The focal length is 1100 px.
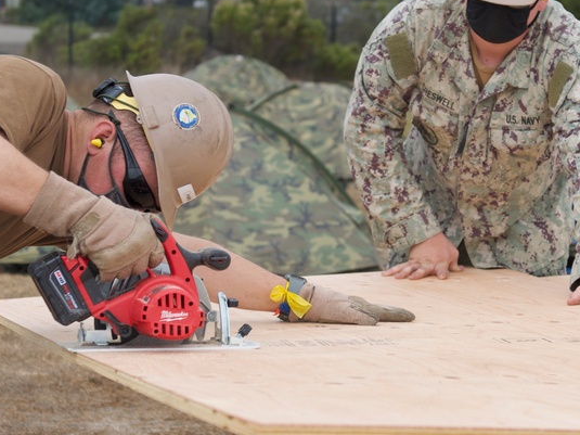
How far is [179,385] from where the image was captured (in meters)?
1.80

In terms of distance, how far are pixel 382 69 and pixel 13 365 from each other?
296 cm

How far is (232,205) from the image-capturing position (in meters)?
7.00

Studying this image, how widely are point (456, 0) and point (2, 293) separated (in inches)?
169

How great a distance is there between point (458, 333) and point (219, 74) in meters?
10.1

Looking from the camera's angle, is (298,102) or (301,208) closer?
(301,208)

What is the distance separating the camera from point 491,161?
3349 mm

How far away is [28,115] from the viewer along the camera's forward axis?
2.09 m

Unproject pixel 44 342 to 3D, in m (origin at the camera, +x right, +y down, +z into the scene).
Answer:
(-0.51, 0.26, 2.30)

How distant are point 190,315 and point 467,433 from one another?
0.75 metres

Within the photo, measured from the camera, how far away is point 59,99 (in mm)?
2192

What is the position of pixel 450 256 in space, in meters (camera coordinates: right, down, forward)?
(0.51, 0.12, 3.47)

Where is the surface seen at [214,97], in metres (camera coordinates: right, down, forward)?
(-0.16, -0.25, 2.28)

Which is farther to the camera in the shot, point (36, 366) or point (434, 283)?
point (36, 366)

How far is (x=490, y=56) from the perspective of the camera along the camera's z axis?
126 inches

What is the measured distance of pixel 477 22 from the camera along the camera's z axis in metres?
3.04

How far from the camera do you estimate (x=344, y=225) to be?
718 centimetres

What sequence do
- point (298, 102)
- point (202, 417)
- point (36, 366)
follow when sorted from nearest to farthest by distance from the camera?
point (202, 417)
point (36, 366)
point (298, 102)

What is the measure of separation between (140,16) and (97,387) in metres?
16.0

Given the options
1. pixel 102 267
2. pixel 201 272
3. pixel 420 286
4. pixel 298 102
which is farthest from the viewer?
pixel 298 102

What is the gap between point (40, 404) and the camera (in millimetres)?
4911

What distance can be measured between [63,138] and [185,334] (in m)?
0.47

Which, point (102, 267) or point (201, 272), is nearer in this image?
point (102, 267)
